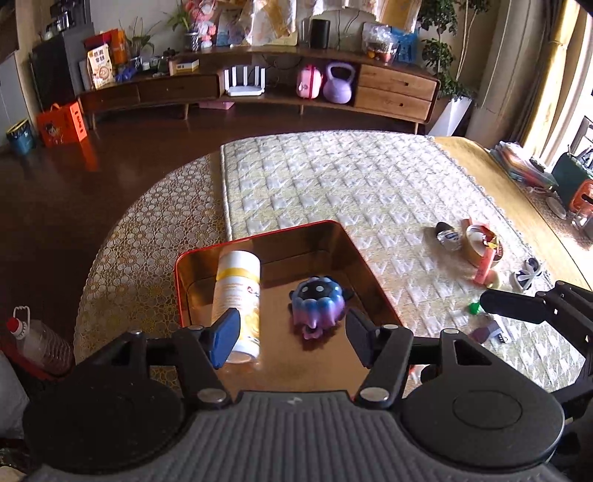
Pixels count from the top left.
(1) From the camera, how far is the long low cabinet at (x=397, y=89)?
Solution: The long low cabinet at (x=397, y=89) sits about 1378 millimeters away.
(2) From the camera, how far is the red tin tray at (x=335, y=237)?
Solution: The red tin tray at (x=335, y=237) sits about 307 millimeters away.
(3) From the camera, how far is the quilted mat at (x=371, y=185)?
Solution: The quilted mat at (x=371, y=185) sits about 450 millimeters away.
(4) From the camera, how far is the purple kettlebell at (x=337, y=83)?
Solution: The purple kettlebell at (x=337, y=83) sits about 1417 millimeters away.
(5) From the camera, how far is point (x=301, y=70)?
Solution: Point (x=301, y=70) sits about 1402 millimeters away.
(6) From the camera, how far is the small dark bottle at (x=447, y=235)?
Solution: The small dark bottle at (x=447, y=235) sits about 364 millimeters away.
